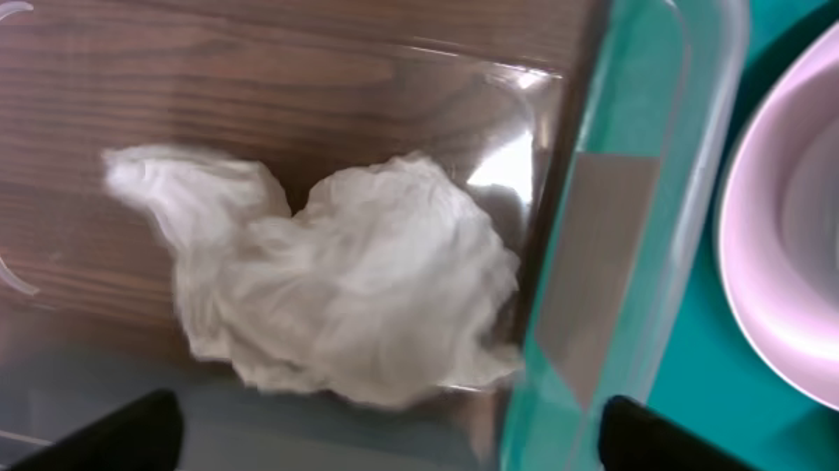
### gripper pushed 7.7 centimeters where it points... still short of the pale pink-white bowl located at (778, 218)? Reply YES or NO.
YES

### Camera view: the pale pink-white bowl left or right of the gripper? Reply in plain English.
In this image, the pale pink-white bowl sits on the gripper's right.

